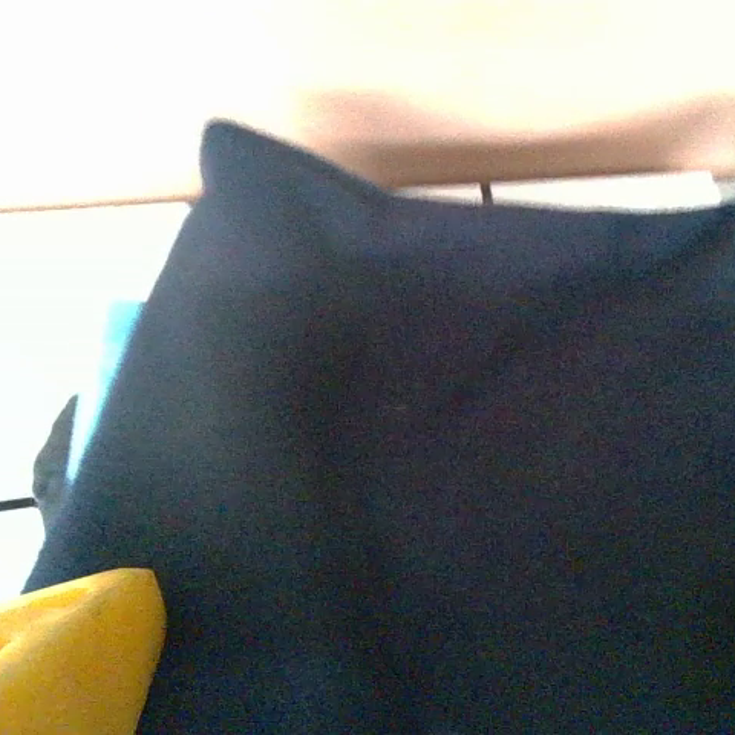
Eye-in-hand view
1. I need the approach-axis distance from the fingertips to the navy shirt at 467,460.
About 1.4 in along the axis.
